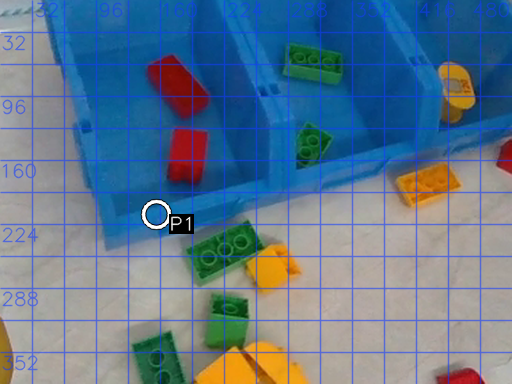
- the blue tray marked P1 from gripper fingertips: 34.7 cm
